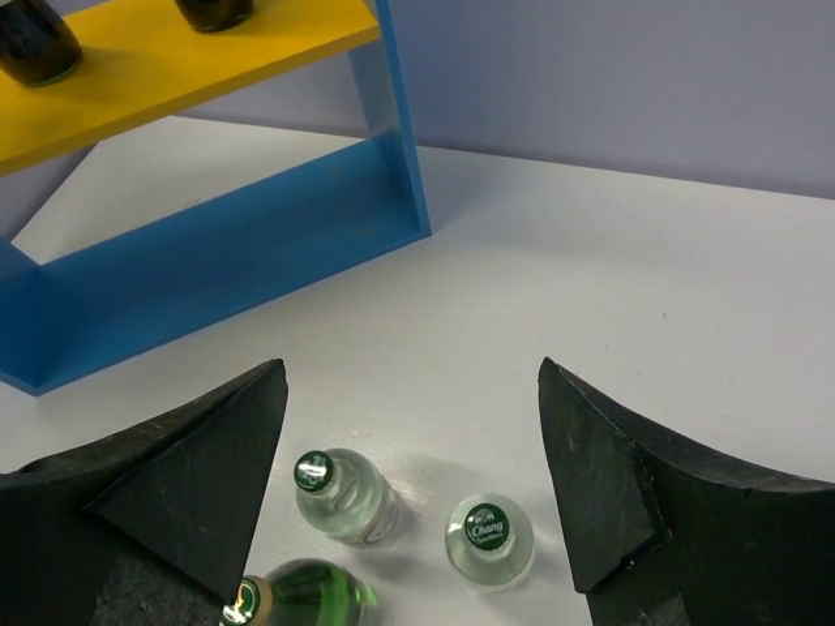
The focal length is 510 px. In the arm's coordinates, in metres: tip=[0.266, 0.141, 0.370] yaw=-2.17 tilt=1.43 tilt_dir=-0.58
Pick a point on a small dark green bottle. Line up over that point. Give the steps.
Small dark green bottle: at (222, 20)
Going straight down, the gripper lands at: (468, 508)
Error right in the picture ≈ -0.187 m
Error up in the picture ≈ 0.373 m
Picture right, in the arm's axes = (cos(yaw), sin(yaw)) = (cos(-2.17), sin(-2.17)) = (-0.564, -0.826)
Picture up, in the arm's axes = (-sin(yaw), cos(yaw)) = (0.826, -0.564)
Move = error right × picture right + error up × picture up = -0.187 × (-0.564, -0.826) + 0.373 × (0.826, -0.564) = (0.414, -0.056) m
New position = tip + move = (0.266, 0.141) + (0.414, -0.056) = (0.680, 0.085) m
Length of the move = √(0.414² + (-0.056)²) = 0.418 m
Lined up to begin with (within 0.02 m)? 0.418 ≥ 0.02, so no
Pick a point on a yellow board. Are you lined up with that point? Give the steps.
Yellow board: at (149, 68)
Going straight down, the gripper lands at: (468, 508)
Error right in the picture ≈ -0.245 m
Error up in the picture ≈ 0.328 m
Picture right, in the arm's axes = (cos(yaw), sin(yaw)) = (cos(-2.17), sin(-2.17)) = (-0.564, -0.826)
Picture up, in the arm's axes = (-sin(yaw), cos(yaw)) = (0.826, -0.564)
Move = error right × picture right + error up × picture up = -0.245 × (-0.564, -0.826) + 0.328 × (0.826, -0.564) = (0.409, 0.017) m
New position = tip + move = (0.266, 0.141) + (0.409, 0.017) = (0.675, 0.158) m
Length of the move = √(0.409² + 0.017²) = 0.409 m
Lined up (within 0.02 m)? 0.409 ≥ 0.02, so no
